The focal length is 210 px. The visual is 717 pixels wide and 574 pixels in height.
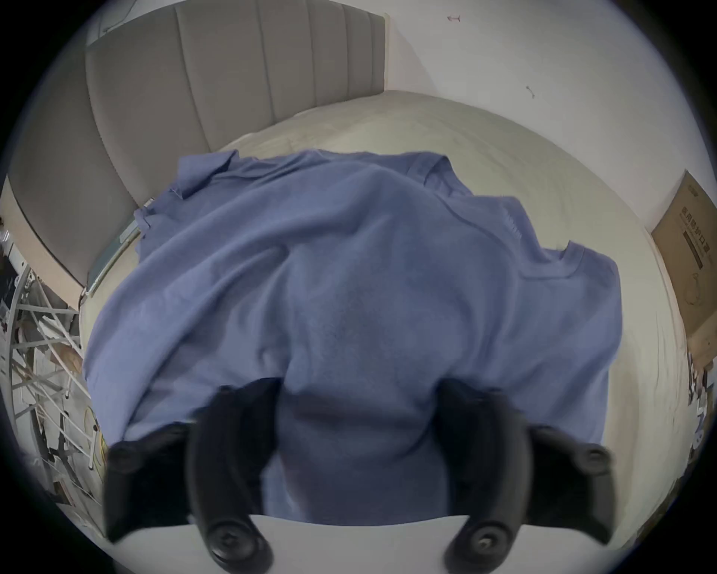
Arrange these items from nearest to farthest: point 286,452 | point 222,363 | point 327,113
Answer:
1. point 286,452
2. point 222,363
3. point 327,113

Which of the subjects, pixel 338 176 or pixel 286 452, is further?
pixel 338 176

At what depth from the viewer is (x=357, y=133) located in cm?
27.5

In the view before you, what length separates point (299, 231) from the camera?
0.137 metres

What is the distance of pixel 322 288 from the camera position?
11.5cm

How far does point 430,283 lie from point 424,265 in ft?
0.038

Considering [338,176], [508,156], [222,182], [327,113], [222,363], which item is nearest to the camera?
[222,363]

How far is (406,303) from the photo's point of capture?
116 millimetres

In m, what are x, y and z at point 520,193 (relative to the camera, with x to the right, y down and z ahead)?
(0.204, -0.120, 0.200)

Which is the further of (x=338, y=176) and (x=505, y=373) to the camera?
(x=338, y=176)

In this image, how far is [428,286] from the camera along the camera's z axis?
0.120m

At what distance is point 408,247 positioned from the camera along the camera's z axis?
12.9 centimetres

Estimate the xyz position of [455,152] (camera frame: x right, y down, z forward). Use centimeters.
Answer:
(13.9, -19.6, 24.6)

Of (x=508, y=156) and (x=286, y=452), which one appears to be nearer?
(x=286, y=452)

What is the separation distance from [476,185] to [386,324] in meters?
0.205

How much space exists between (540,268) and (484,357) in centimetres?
8.6

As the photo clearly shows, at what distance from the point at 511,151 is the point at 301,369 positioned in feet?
1.567

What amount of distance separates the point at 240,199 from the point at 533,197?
0.337m

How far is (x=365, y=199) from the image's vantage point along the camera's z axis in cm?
14.3

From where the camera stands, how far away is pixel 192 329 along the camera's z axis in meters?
0.114

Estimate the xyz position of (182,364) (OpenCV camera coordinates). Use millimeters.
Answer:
(-116, 50, 102)

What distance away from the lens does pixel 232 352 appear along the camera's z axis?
0.111 metres

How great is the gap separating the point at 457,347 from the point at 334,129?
362 millimetres
